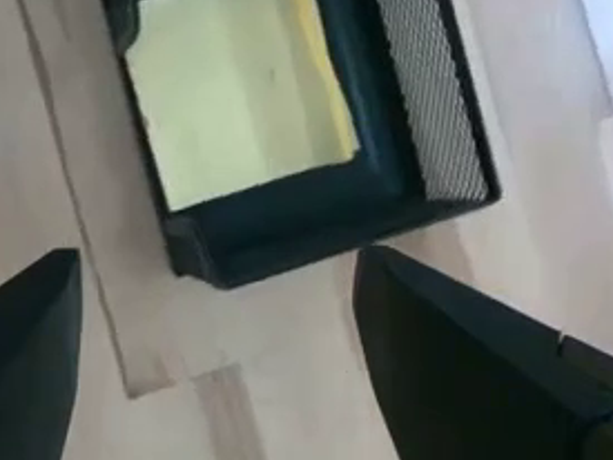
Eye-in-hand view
**Question:** Point <177, 371> closer than 20 inches to the lens? Answer yes or no.
**Answer:** yes

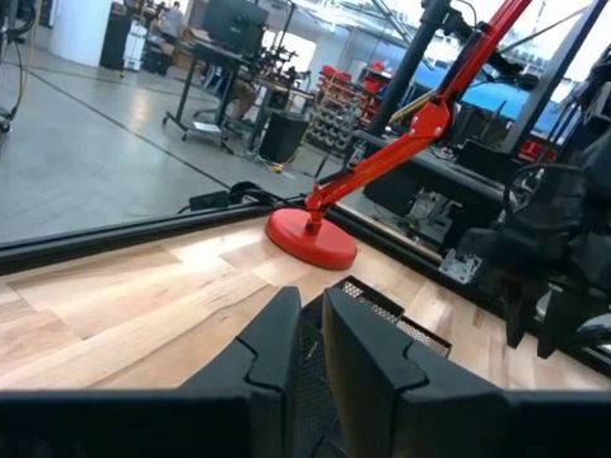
**Question:** Point <80, 37> closer than 80 inches to the lens? Answer yes or no.
**Answer:** no

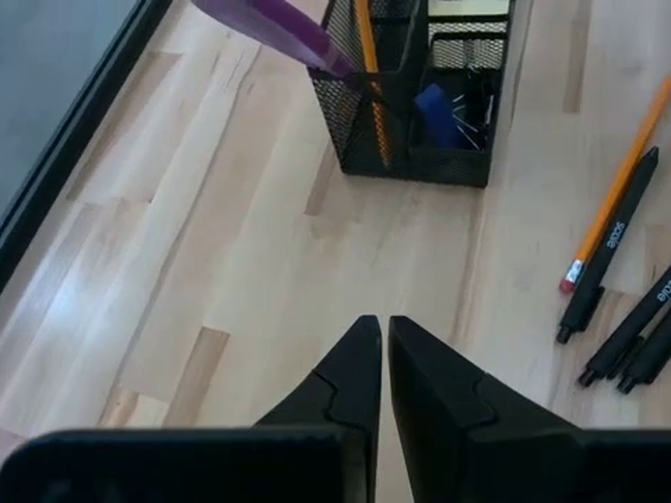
**Question:** Point <169, 280> closer than 20 inches to the lens? Answer yes or no.
**Answer:** yes

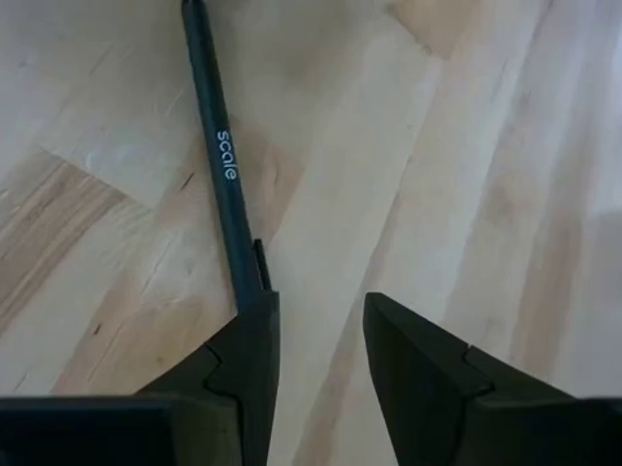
**Question:** Point <434, 333> closer than 5.2 inches to the lens? Answer yes or no.
**Answer:** yes

